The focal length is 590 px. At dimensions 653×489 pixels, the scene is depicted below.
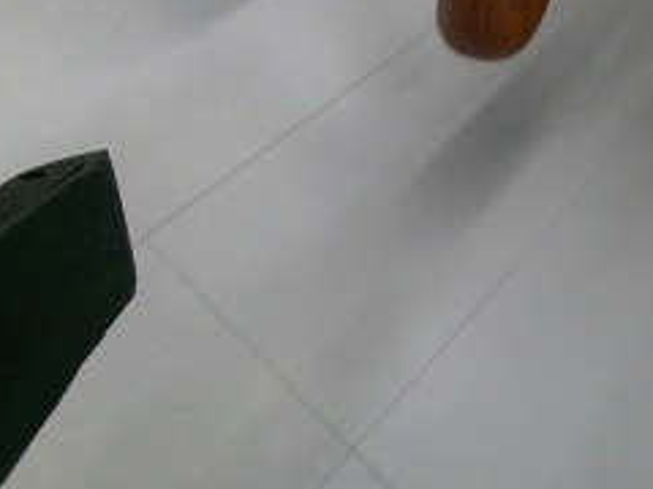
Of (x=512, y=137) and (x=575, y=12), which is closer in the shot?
(x=512, y=137)

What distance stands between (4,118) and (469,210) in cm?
16.4

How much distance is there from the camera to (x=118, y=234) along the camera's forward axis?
0.288 feet

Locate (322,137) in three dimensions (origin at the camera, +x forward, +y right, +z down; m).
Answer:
(0.219, -0.001, -0.040)

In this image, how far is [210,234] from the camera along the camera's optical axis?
0.649ft

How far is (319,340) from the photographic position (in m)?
0.184

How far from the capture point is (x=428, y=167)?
0.217 meters

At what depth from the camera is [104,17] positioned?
234mm

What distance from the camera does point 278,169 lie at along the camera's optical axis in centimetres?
21.1

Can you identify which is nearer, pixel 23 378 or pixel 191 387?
pixel 23 378

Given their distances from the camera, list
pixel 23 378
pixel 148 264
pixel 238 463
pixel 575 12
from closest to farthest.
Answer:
pixel 23 378 < pixel 238 463 < pixel 148 264 < pixel 575 12

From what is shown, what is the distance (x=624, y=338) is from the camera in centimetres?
19.2

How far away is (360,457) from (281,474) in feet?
0.074

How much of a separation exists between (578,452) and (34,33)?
0.787 feet

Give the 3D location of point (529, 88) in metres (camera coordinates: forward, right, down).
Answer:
(0.239, 0.085, -0.065)

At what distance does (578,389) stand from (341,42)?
0.160 m

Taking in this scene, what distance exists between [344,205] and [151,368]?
0.081 metres

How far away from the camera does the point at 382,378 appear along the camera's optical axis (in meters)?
0.180

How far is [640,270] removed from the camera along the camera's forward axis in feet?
0.670

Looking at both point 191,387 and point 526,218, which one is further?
point 526,218

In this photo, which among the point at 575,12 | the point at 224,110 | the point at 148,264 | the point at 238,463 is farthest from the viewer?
the point at 575,12

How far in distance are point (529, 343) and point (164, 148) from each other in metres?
0.141

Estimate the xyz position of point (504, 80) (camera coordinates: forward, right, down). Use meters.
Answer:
(0.239, 0.075, -0.069)
